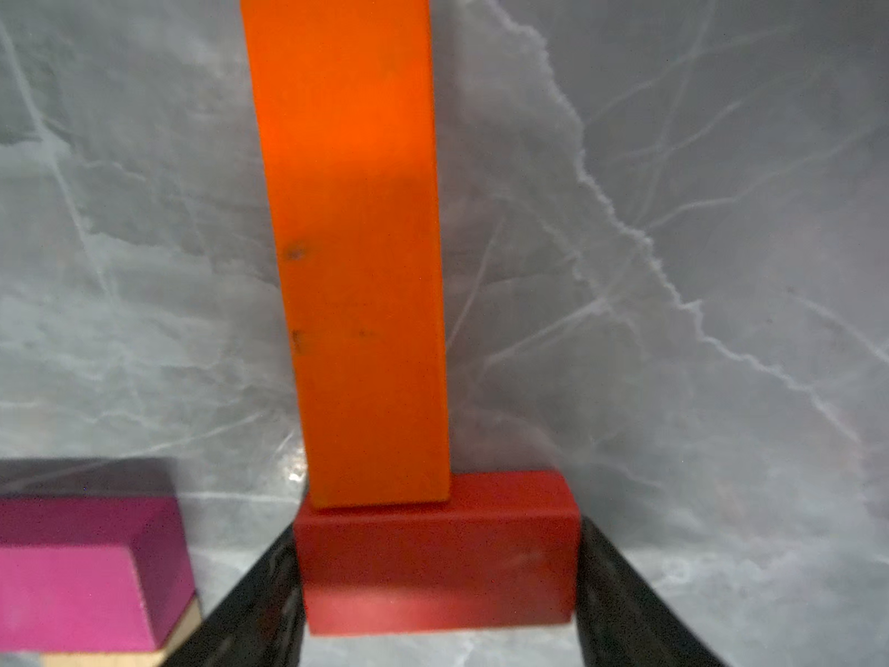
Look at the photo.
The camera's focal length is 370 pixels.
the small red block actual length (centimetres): 6
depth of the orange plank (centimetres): 7
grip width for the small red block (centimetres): 3
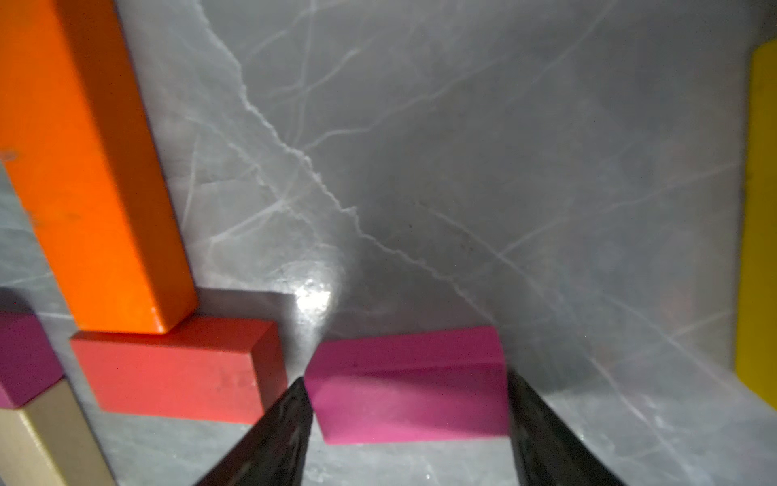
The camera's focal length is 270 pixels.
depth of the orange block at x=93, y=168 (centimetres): 7
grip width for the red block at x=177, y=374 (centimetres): 3
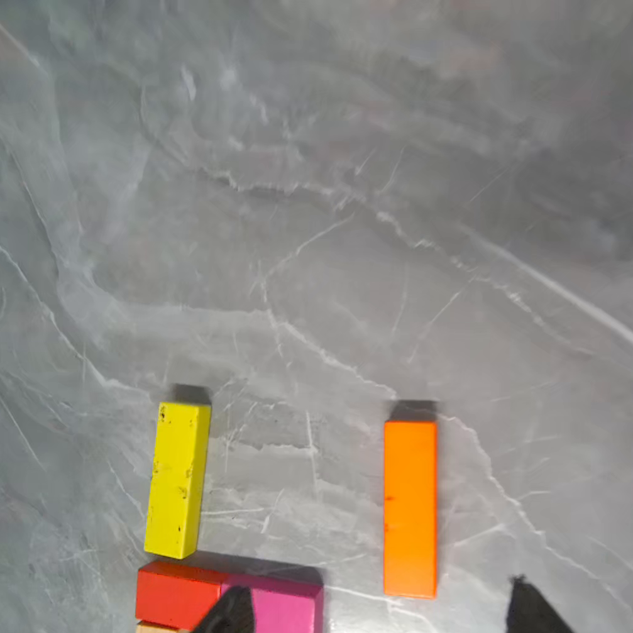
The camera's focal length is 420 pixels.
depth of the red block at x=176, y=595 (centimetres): 26
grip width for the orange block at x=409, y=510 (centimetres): 3
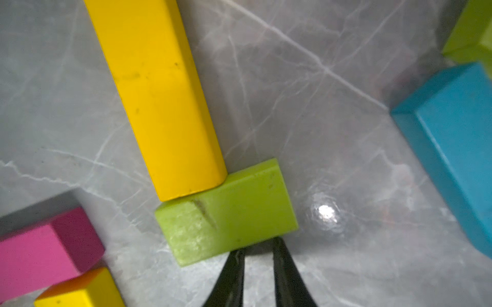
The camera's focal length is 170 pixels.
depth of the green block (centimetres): 8
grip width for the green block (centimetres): 3
